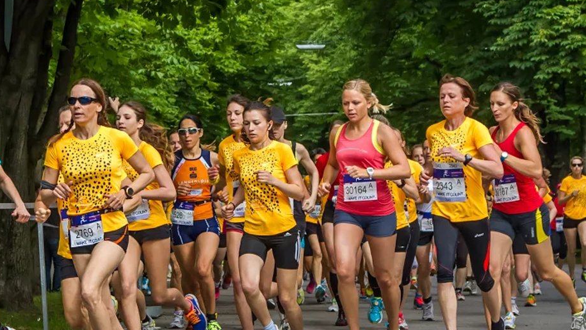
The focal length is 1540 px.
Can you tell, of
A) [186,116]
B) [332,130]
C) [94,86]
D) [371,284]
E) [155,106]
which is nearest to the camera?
[94,86]

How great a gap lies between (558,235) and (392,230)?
13766 mm

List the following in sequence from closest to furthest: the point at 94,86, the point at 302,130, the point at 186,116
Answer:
the point at 94,86
the point at 186,116
the point at 302,130

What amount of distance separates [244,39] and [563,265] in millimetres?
15267

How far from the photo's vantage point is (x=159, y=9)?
77.5 feet

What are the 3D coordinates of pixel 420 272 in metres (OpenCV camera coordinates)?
(1.55, 1.30, 18.76)

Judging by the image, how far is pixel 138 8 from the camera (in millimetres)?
24418

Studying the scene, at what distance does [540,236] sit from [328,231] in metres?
1.96

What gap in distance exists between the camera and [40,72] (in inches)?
791

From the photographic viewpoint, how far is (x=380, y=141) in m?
11.6

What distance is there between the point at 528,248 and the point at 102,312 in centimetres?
460

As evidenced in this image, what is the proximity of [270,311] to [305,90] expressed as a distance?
34.6 meters

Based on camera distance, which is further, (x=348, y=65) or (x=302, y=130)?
(x=302, y=130)

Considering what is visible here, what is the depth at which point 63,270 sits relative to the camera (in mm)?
10564

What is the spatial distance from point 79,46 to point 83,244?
60.7 ft

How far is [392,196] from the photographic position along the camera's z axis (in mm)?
11869

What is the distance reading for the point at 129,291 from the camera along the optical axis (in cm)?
1039

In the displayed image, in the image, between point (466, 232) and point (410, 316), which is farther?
point (410, 316)

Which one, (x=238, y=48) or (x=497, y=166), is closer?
(x=497, y=166)

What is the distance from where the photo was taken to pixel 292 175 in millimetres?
11614

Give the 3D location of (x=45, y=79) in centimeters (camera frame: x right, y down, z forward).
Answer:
(-328, -114, 2036)

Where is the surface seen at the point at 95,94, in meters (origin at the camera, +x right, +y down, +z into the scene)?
(-1.29, -0.46, 10.02)

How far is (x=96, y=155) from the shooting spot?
1003cm
